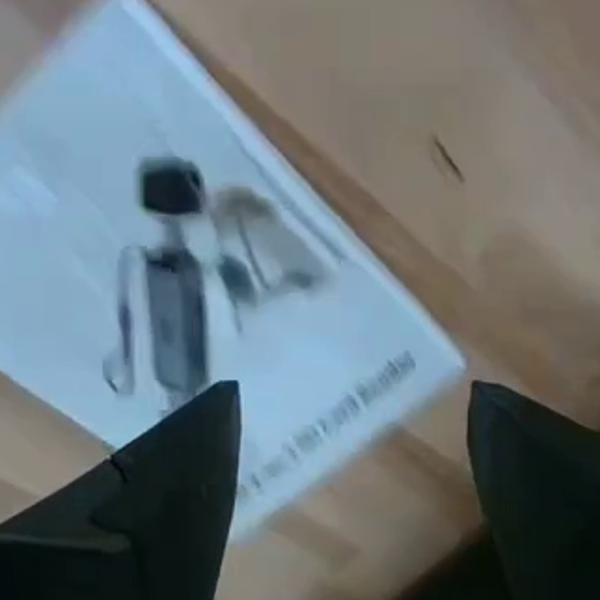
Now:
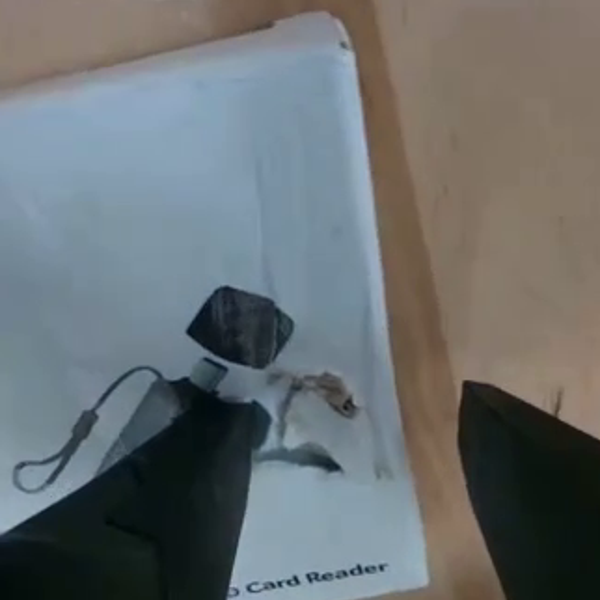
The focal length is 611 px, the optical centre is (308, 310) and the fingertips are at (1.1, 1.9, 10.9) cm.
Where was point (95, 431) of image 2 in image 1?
[134, 320]
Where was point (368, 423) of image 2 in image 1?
[294, 217]
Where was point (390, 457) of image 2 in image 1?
[335, 236]
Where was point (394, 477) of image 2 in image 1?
[350, 256]
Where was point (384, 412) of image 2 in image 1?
[300, 199]
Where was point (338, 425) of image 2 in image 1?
[283, 235]
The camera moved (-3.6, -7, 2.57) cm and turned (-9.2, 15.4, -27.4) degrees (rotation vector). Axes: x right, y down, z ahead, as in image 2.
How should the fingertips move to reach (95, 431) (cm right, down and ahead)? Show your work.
Match in image 1: (134, 320)
Lens distortion: small
Without the rotation = (134, 320) rotated by (9.2, -15.4, 27.4) degrees = (-20, 83)
Parallax in y = 83 - 431 = -348 px
Pixels from centre = 83 - 310 = -227 px
Depth = (focal length × move down - pixels from centre × move ahead) / parallax = (611 × (-7) - (-227) × 2.57) / (-348) = (-4277 - (-583.39)) / (-348) = -3693.61 / (-348) = 10.6 cm
Right of the camera = (x - centre x) × depth / focal length = (95 - 308) × 10.6 / 611 = -3.7 cm
Down from the camera = (y - centre y) × depth / focal length = (431 - 310) × 10.6 / 611 = 2.1 cm
From the fingertips = (right, down, depth) - fingertips = (-3.7, 2.1, 10.6) - (1.1, 1.9, 10.9) = (-4.8, 0.2, -0.3) cm
Between the fingers? maybe
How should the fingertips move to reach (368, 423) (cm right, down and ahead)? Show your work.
Match in image 1: (294, 217)
Lens distortion: small
Without the rotation = (294, 217) rotated by (9.2, -15.4, 27.4) degrees = (200, 75)
Parallax in y = 75 - 423 = -348 px
Pixels from centre = 75 - 310 = -235 px
Depth = (focal length × move down - pixels from centre × move ahead) / parallax = (611 × (-7) - (-235) × 2.57) / (-348) = (-4277 - (-603.95)) / (-348) = -3673.05 / (-348) = 10.6 cm
Right of the camera = (x - centre x) × depth / focal length = (368 - 308) × 10.6 / 611 = 1.0 cm
Down from the camera = (y - centre y) × depth / focal length = (423 - 310) × 10.6 / 611 = 2.0 cm
From the fingertips = (right, down, depth) - fingertips = (1.0, 2.0, 10.6) - (1.1, 1.9, 10.9) = (-0.1, 0.1, -0.3) cm
Between the fingers? yes
